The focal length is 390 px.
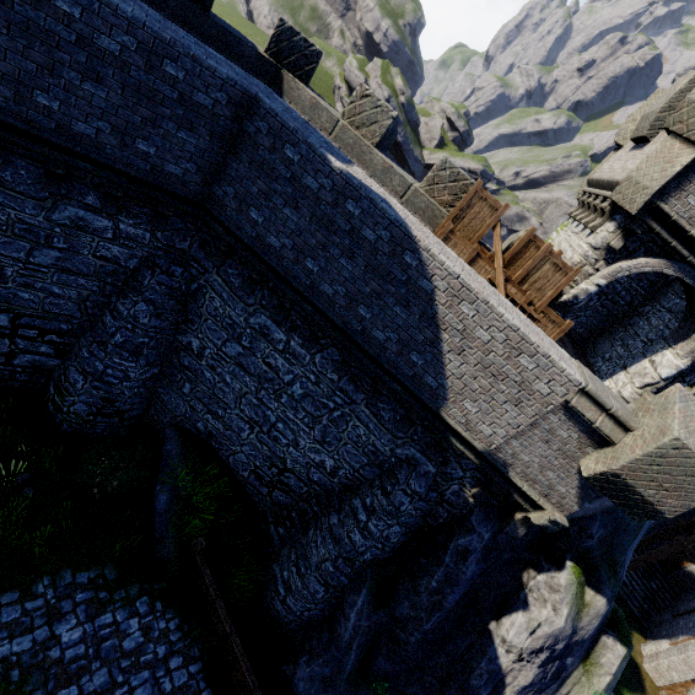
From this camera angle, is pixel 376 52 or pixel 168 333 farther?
pixel 376 52

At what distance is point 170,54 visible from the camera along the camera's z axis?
6456 mm

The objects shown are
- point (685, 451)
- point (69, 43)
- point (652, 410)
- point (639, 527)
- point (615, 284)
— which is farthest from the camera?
point (615, 284)

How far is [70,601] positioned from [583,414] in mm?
11928

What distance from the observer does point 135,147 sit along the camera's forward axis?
7.38 meters

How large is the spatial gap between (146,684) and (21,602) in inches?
129

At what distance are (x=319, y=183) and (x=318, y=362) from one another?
4.23 metres

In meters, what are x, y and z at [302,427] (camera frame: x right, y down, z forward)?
(-1.21, 2.17, 10.83)

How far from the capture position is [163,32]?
624 cm

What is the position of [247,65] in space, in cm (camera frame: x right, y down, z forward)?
(-269, -759, 1031)

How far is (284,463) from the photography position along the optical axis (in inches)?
458

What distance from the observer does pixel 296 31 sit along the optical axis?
10135 mm

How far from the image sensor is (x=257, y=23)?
68.1 metres

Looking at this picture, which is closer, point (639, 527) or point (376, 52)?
point (639, 527)

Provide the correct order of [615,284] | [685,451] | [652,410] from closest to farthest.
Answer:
[685,451] < [652,410] < [615,284]

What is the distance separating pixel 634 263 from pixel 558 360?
5.01 m

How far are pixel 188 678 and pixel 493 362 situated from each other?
33.3 ft

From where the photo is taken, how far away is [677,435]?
651 centimetres

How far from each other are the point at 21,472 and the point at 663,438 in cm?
1430

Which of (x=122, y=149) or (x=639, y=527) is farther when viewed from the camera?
(x=639, y=527)

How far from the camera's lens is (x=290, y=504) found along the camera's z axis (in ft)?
39.9

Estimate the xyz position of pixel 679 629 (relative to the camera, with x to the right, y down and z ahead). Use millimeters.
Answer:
(17878, 15110, 21378)

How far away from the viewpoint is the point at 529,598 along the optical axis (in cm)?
997
